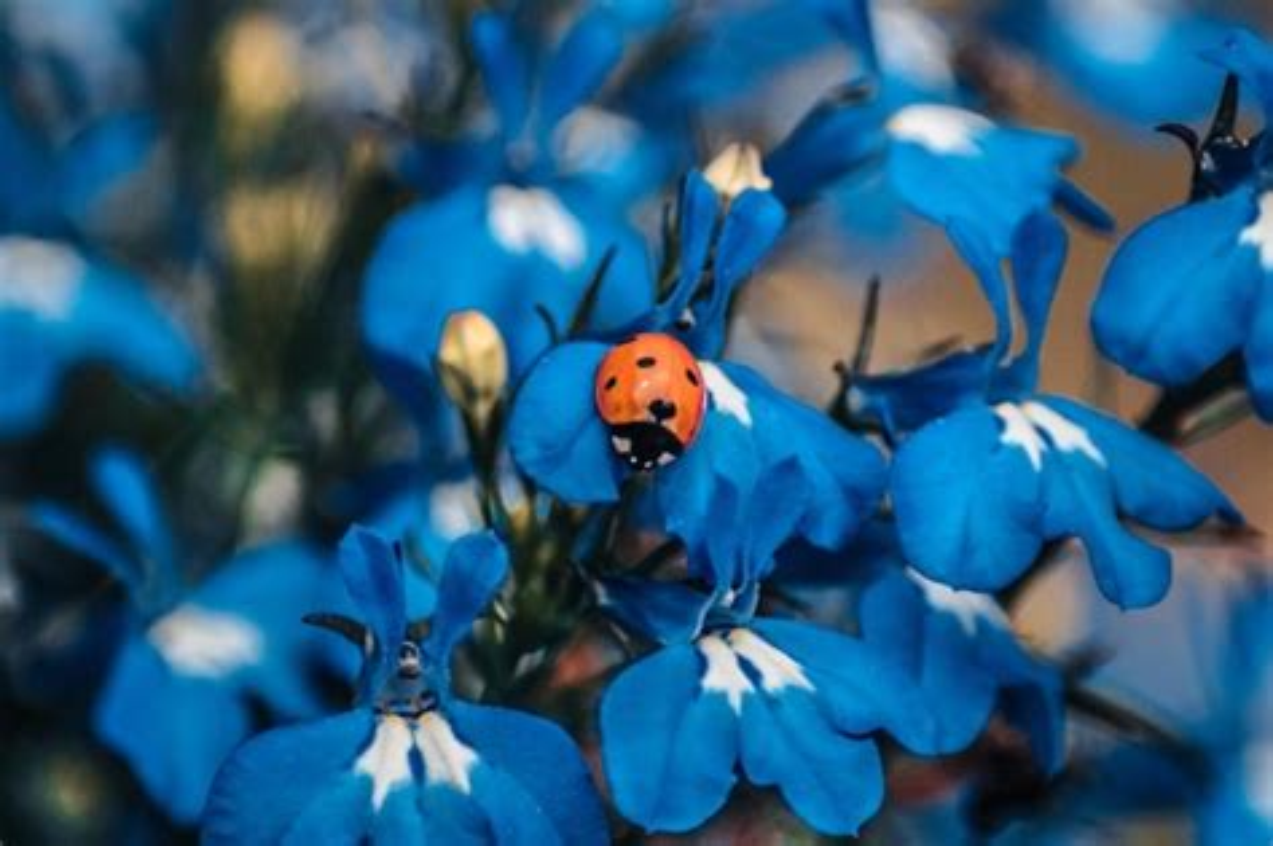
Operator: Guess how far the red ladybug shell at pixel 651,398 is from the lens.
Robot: 17.2 cm
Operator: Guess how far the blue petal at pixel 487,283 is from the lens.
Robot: 20.7 cm
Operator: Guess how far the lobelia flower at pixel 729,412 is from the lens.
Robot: 18.1 cm
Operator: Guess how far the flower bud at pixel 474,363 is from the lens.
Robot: 19.0 cm
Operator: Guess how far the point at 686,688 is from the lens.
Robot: 17.4 cm
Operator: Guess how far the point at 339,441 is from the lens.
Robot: 22.1 cm
